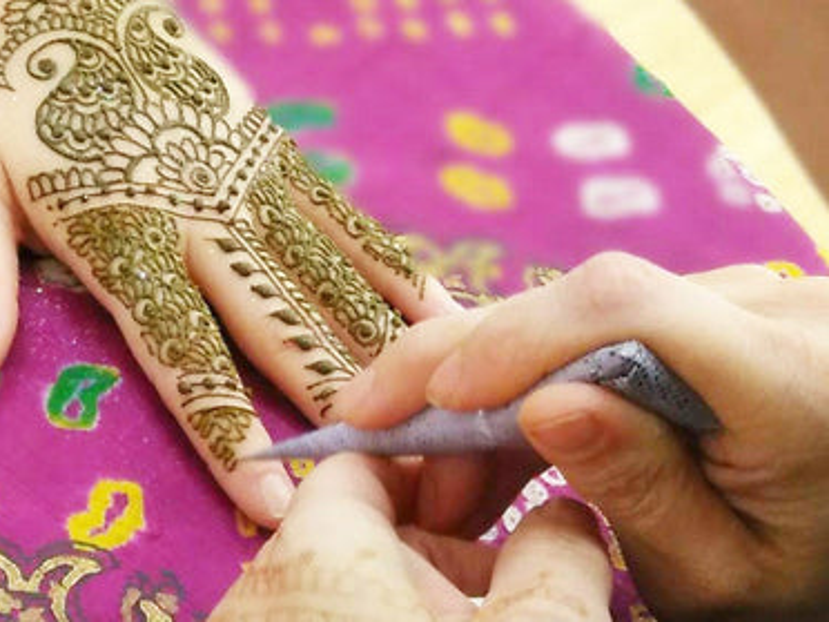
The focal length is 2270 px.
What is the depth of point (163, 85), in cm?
77.6
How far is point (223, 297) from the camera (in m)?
0.725
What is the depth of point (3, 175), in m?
0.743
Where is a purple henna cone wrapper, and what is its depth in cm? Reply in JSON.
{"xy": [500, 422], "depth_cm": 53.8}
